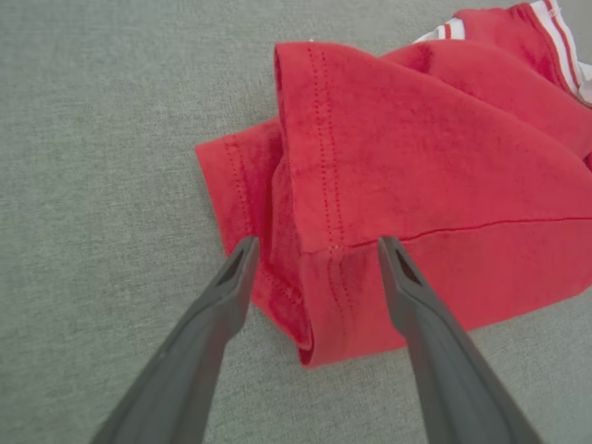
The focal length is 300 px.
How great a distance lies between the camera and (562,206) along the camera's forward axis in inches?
5.23

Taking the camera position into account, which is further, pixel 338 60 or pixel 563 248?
pixel 563 248

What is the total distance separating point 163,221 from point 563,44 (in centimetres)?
29.0

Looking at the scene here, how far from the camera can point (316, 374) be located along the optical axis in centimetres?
13.9

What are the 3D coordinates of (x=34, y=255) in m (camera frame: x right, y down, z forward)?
(-0.104, 0.013, 0.122)

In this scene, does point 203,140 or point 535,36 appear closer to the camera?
point 203,140

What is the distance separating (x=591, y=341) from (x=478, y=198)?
17.7 centimetres

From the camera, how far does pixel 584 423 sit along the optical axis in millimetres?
191

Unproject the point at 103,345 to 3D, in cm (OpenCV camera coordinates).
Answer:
(-7.5, 4.8, 12.1)

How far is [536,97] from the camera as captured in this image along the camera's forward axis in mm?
137

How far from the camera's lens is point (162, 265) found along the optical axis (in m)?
0.132

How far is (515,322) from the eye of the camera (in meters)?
0.176

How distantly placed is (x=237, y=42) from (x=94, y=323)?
0.523ft

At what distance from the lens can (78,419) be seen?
0.115m

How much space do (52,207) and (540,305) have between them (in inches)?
9.41

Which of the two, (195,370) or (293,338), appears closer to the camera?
(195,370)

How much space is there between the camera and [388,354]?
0.149 meters

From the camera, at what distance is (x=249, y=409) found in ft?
0.426

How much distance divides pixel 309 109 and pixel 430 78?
5.2 cm

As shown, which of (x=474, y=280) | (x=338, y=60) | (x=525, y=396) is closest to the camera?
(x=338, y=60)

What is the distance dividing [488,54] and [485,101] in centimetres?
2.3

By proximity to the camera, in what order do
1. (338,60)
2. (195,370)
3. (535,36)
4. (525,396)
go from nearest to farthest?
(195,370)
(338,60)
(525,396)
(535,36)

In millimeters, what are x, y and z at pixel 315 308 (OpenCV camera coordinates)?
(8, 33, 117)
